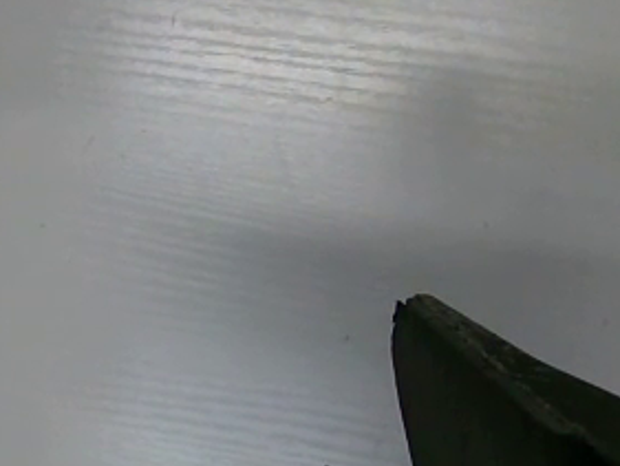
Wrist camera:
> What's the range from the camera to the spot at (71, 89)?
28.2cm
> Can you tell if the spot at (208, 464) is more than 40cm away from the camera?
No
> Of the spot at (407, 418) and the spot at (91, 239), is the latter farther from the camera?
Yes
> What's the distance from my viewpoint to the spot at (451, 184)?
26.9cm
